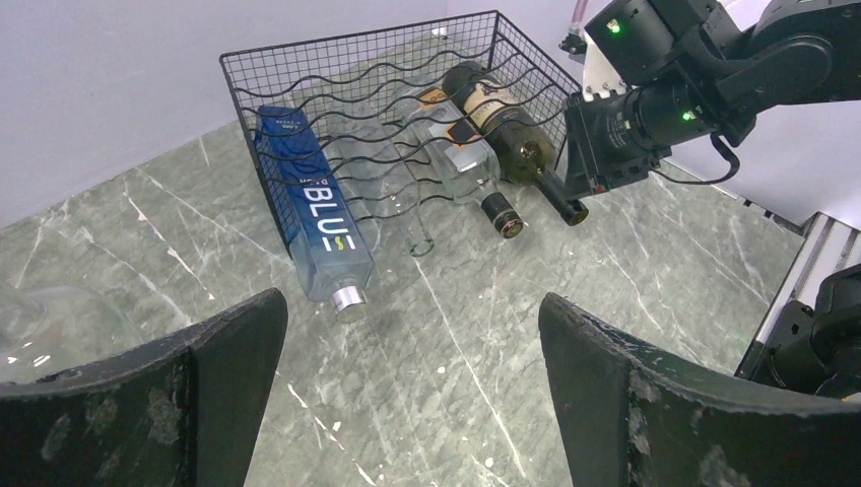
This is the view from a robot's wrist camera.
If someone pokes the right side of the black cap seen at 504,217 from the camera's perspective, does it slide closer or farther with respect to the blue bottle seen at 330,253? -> closer
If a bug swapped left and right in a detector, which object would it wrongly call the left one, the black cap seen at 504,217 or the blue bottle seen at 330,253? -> the black cap
